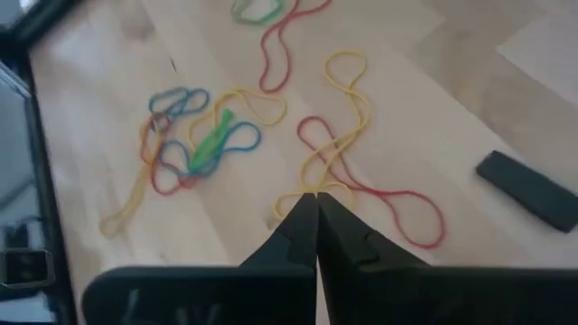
I'm checking: pixel (x=476, y=168) further than 0.09 m from the camera? Answer yes or no.
Yes.
If I'm looking through this camera, how far away is pixel (x=153, y=185)?
0.322 m.
i need the depth for pixel (x=39, y=130)
0.442 m.
Which is at a greater distance from the camera, pixel (x=127, y=113) or pixel (x=41, y=73)?
Pixel (x=41, y=73).
Give me the depth of pixel (x=353, y=209).
0.236 m.
the depth at pixel (x=294, y=247)?
0.065 m.
How distant is pixel (x=153, y=185) from pixel (x=353, y=209)?
0.218 m.
